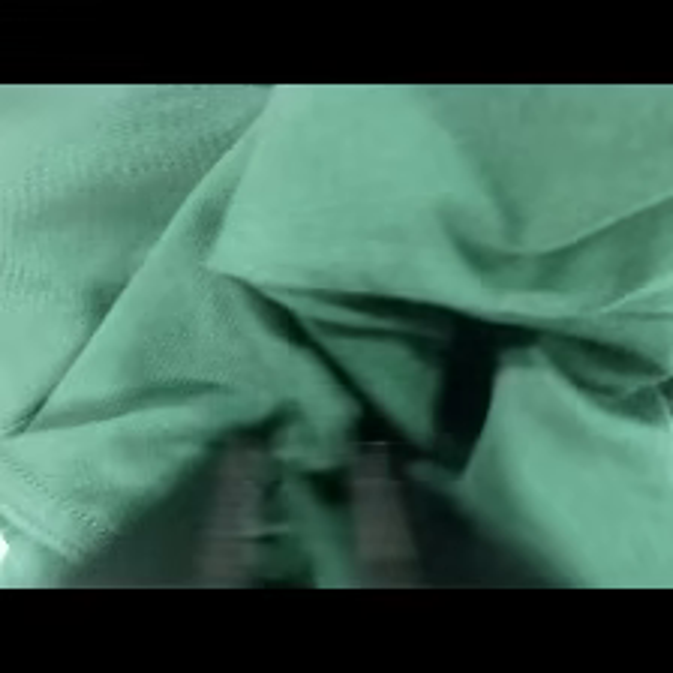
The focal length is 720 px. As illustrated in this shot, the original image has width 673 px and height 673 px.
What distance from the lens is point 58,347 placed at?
0.20 meters

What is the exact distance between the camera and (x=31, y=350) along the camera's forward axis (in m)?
0.20

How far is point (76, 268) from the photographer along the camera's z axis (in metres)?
0.20

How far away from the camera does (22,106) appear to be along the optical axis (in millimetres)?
203

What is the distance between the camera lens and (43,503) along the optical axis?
0.17 meters

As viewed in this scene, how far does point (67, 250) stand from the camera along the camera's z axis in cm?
19.8
